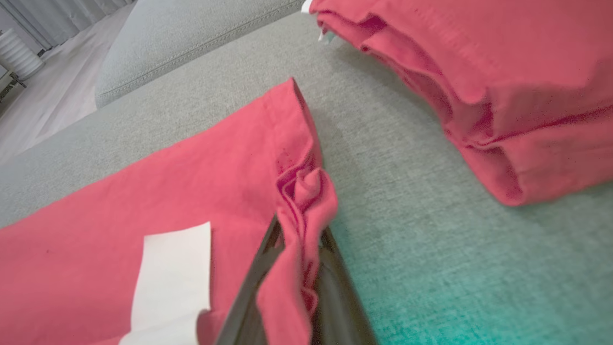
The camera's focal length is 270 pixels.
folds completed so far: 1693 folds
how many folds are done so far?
1693 folds

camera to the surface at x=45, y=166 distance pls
about 0.207 m

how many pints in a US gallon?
8 pints

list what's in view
Pinkish-red cloth items, a white tag or patch, dark gripper fingers, a grey upholstered seat and some pale floor.

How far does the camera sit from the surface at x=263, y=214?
about 0.101 m

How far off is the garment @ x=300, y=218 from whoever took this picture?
about 0.084 m

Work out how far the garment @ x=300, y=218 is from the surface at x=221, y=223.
about 0.038 m

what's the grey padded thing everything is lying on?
looks like a sofa

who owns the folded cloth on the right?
can't tell from the photo

